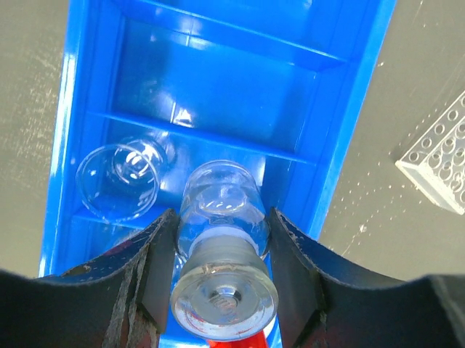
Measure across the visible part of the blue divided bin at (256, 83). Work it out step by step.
Actual span ≈ 20.1 cm
Edges: (55, 137), (350, 137)
Span in the image = 350 - 55 = 295 px
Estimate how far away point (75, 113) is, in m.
0.183
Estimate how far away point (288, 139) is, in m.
0.283
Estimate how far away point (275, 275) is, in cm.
12.4
